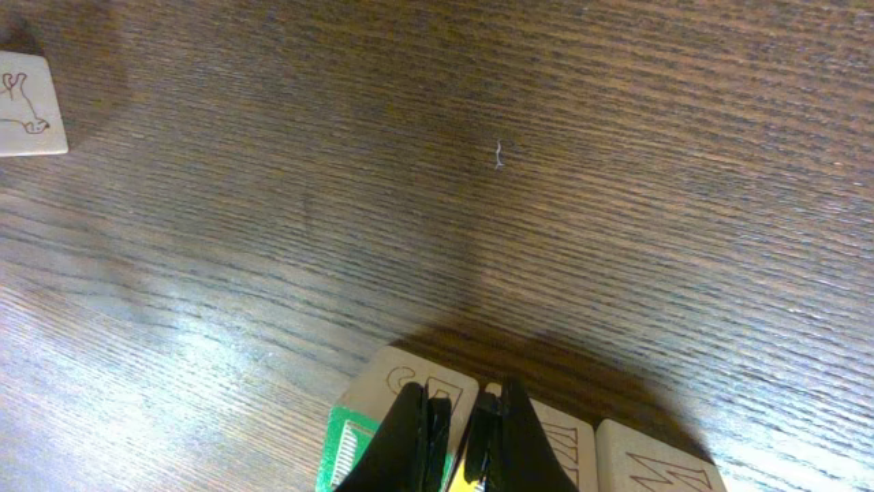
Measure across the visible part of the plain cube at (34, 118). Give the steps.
True size ~ 3.1 cm
Edge pixels: (34, 55), (34, 155)
Size in pixels = 155 - 55 = 100 px
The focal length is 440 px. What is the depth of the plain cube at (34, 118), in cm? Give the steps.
Depth = focal length * true size / size in pixels = 440 * 3.1 / 100 = 13.6 cm
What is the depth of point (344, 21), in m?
0.110
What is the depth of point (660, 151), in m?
0.097
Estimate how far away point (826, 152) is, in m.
0.089
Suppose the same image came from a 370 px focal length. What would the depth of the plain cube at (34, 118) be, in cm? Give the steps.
Depth = focal length * true size / size in pixels = 370 * 3.1 / 100 = 11.5 cm
